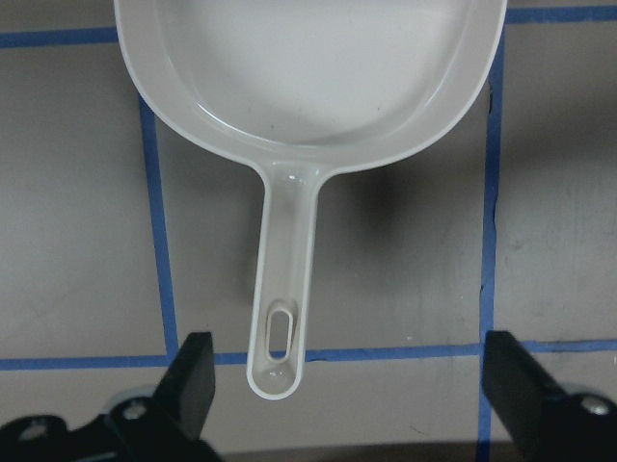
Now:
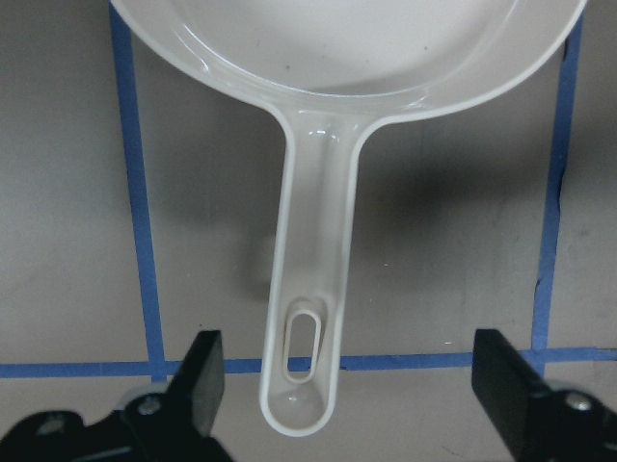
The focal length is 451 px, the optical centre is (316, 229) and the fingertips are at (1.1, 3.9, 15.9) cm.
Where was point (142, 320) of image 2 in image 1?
[161, 321]
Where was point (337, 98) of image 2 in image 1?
[311, 148]
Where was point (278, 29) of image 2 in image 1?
[264, 99]
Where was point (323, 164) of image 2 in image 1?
[293, 201]
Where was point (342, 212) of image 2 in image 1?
[306, 237]
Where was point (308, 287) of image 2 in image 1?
[283, 291]
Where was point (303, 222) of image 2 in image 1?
[278, 244]
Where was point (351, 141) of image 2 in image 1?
[312, 185]
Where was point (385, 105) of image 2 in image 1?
[342, 155]
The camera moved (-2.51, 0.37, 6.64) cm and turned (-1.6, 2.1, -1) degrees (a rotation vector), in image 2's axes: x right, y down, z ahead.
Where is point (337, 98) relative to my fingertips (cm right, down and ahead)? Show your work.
Same point in image 1: (311, 148)
Lens distortion: small
Corrected for the turn = (311, 148) rotated by (1.6, -2.1, 1) degrees = (296, 135)
Shift in x = 296 - 337 = -41 px
Pixels from centre = 296 - 316 = -20 px
Depth = (focal length * move right - pixels from centre * move ahead) / shift = (451 * (-2.51) - (-20) * 6.64) / (-41) = (-1132.01 - (-132.8)) / (-41) = -999.21 / (-41) = 24.4 cm
Right of the camera = (x - centre x) * depth / focal length = (337 - 316) * 24.4 / 451 = 1.1 cm
Down from the camera = (y - centre y) * depth / focal length = (98 - 229) * 24.4 / 451 = -7.1 cm
From the fingertips = (right, down, depth) - fingertips = (1.1, -7.1, 24.4) - (1.1, 3.9, 15.9) = (0.0, -11.0, 8.5) cm
Between the fingers? no
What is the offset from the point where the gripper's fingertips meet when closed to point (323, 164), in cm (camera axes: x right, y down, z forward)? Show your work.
Same point in image 1: (293, 201)
Lens distortion: small
Corrected for the turn = (293, 201) rotated by (1.6, -2.1, 1) degrees = (277, 188)
Shift in x = 277 - 323 = -46 px
Pixels from centre = 277 - 316 = -39 px
Depth = (focal length * move right - pixels from centre * move ahead) / shift = (451 * (-2.51) - (-39) * 6.64) / (-46) = (-1132.01 - (-258.96)) / (-46) = -873.05 / (-46) = 19.0 cm
Right of the camera = (x - centre x) * depth / focal length = (323 - 316) * 19.0 / 451 = 0.3 cm
Down from the camera = (y - centre y) * depth / focal length = (164 - 229) * 19.0 / 451 = -2.7 cm
From the fingertips = (right, down, depth) - fingertips = (0.3, -2.7, 19.0) - (1.1, 3.9, 15.9) = (-0.8, -6.6, 3.1) cm
Between the fingers? no
